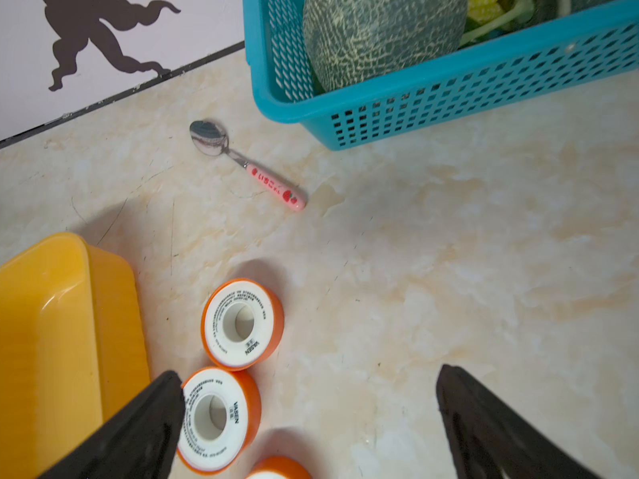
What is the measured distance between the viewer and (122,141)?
373 mm

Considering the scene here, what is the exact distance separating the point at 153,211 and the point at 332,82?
26.0 cm

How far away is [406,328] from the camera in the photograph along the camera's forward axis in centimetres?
22.6

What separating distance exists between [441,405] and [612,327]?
0.621ft

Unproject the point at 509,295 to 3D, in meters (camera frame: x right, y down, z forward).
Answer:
(0.148, 0.040, 0.216)

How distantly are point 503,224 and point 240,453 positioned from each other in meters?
0.274

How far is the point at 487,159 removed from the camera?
0.814 feet

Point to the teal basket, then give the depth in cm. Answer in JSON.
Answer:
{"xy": [434, 103], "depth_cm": 21.9}

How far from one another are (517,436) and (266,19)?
28.4 centimetres

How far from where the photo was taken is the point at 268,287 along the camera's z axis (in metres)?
0.264

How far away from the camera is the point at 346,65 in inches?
7.17

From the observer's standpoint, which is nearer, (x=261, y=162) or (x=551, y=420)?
(x=551, y=420)

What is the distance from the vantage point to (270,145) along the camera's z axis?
310 mm

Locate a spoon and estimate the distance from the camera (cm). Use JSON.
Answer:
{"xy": [243, 164], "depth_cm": 30.4}

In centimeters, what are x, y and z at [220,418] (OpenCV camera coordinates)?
(-8.9, 14.8, 24.1)

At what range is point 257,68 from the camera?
0.200 m

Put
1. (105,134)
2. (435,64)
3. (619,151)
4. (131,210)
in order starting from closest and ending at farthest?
1. (435,64)
2. (619,151)
3. (131,210)
4. (105,134)

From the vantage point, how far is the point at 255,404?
0.747 feet

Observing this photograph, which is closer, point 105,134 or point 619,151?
point 619,151
